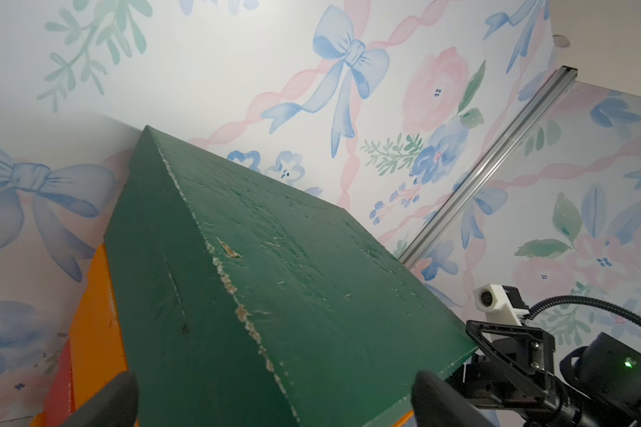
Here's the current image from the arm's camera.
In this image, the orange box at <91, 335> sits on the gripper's left.
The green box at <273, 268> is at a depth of 171 millimeters.
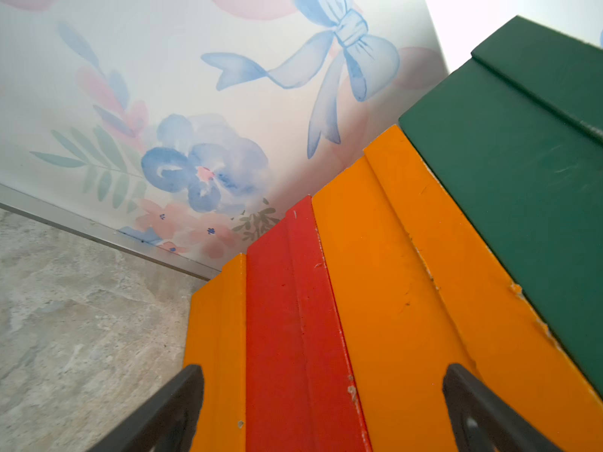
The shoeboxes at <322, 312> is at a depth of 219 millimeters.
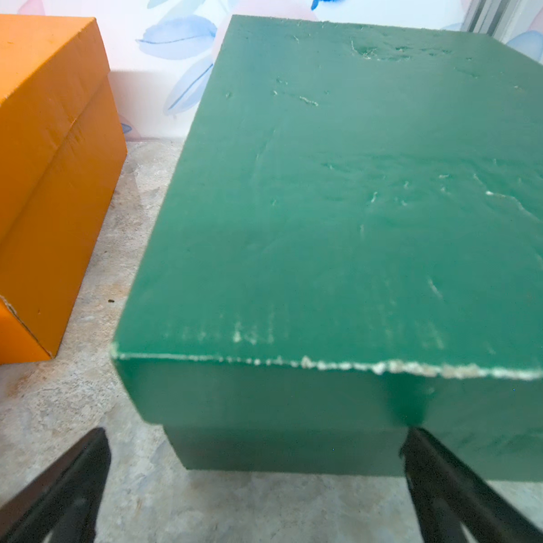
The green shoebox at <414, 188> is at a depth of 118 millimeters.
